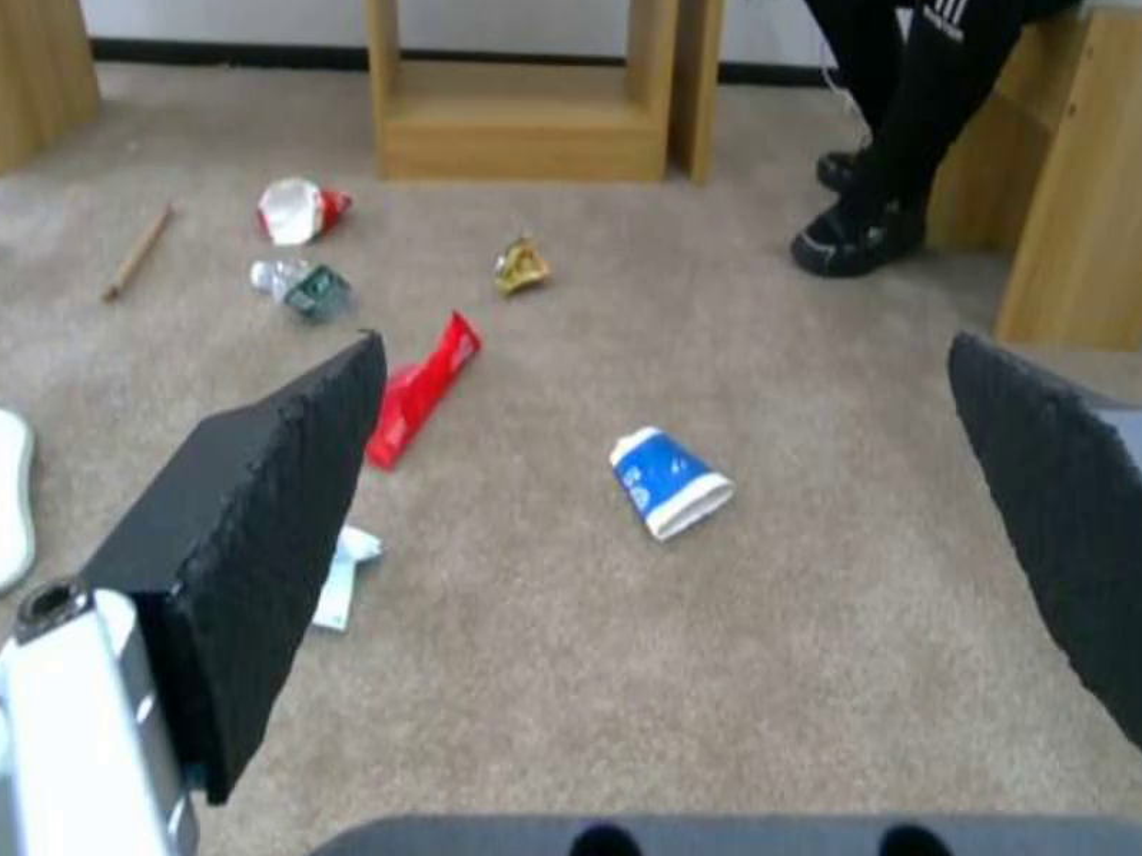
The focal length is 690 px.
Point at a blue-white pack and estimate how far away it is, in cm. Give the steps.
Location: (670, 483)
Edge pixels: (630, 499), (696, 457)
Size in the image = √((696 - 630)² + (499 - 457)²) = 78 px
Real size ≈ 9.1 cm
Depth = focal length · real size / size in the image = 690 · 9.1 / 78 = 80.5 cm
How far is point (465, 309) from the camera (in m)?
1.034
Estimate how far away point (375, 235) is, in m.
1.183
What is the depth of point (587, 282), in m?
1.118
